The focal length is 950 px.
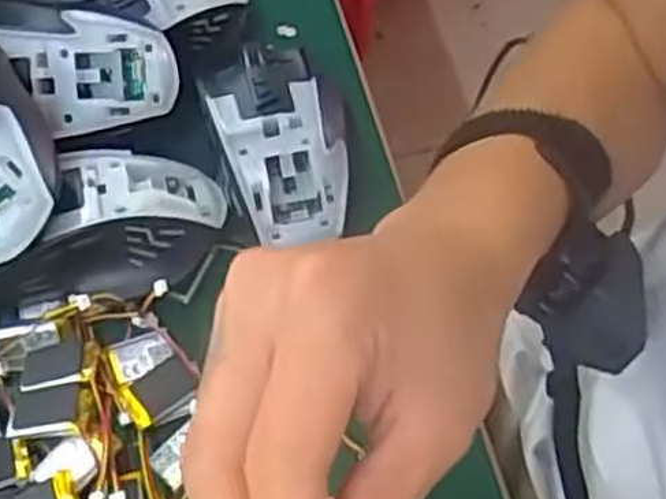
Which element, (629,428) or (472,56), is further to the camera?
(472,56)

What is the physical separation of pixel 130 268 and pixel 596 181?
19.3cm

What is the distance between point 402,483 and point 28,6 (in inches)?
12.02

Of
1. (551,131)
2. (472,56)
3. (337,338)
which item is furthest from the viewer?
(472,56)

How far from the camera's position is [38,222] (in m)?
0.374

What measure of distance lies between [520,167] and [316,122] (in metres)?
0.127

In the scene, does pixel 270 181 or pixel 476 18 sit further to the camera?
pixel 476 18

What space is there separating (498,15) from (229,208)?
128.7cm

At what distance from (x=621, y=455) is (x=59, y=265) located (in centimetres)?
25.8

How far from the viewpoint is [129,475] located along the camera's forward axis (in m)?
0.363

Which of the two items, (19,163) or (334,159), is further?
(334,159)

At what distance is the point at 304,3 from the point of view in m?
0.507

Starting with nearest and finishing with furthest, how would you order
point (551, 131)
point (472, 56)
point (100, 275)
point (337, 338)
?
1. point (337, 338)
2. point (551, 131)
3. point (100, 275)
4. point (472, 56)

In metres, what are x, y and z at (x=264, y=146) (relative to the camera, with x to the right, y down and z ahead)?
(-0.031, -0.046, 0.425)

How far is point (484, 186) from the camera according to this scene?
317mm

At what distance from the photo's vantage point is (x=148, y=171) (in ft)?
1.362

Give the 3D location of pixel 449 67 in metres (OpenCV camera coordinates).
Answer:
(0.194, -0.305, 1.588)

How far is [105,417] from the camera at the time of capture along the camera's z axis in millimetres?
375

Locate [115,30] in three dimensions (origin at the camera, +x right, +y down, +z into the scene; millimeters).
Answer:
(-98, -99, 423)

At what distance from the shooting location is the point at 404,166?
140.2 centimetres

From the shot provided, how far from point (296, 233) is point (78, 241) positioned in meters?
0.098

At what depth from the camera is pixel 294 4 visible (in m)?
0.507

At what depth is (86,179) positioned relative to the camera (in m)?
0.400
